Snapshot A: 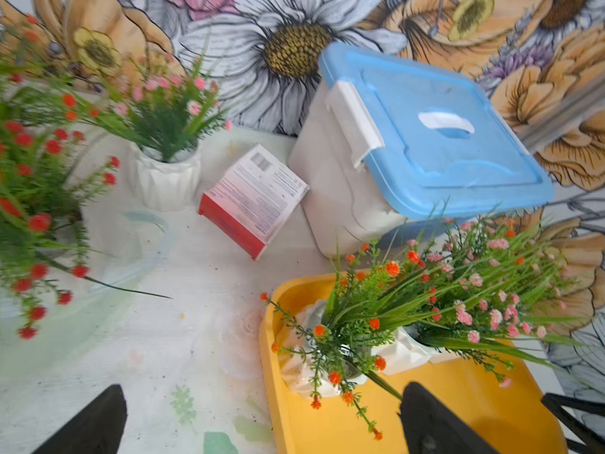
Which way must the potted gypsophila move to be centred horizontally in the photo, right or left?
left
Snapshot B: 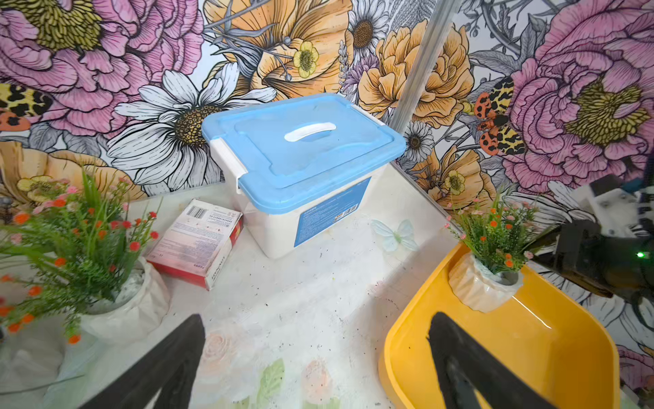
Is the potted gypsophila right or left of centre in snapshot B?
right
